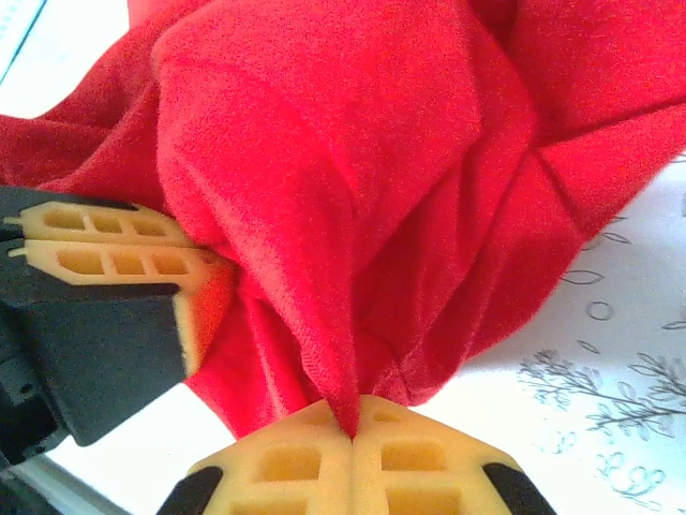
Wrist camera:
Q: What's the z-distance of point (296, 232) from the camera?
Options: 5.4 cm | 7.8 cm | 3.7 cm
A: 7.8 cm
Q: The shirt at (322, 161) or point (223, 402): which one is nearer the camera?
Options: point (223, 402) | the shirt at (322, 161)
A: the shirt at (322, 161)
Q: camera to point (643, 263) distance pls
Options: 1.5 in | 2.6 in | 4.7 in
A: 4.7 in
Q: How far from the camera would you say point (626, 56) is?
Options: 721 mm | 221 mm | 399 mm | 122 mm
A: 122 mm
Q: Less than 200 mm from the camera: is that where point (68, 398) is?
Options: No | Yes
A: Yes
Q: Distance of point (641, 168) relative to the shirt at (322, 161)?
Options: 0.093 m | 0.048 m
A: 0.093 m
